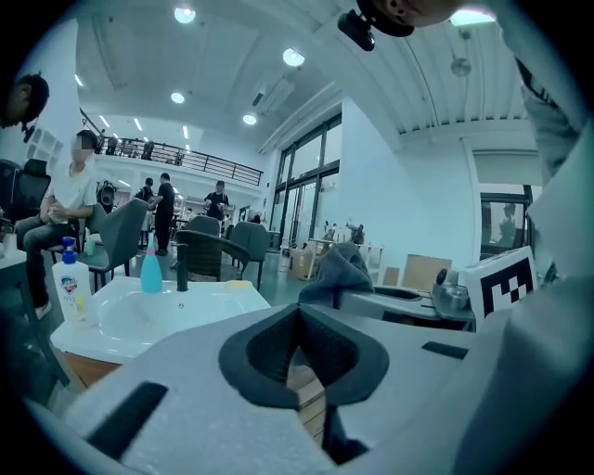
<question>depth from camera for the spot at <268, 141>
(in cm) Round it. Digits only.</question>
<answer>526</answer>
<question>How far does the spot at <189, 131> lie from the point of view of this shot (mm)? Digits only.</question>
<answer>3951</answer>
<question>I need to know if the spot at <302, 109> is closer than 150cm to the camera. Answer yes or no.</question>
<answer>No</answer>
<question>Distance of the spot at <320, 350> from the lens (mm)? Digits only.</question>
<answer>75</answer>
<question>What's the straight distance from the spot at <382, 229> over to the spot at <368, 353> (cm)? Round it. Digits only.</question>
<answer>246</answer>
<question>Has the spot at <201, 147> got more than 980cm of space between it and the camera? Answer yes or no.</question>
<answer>No</answer>
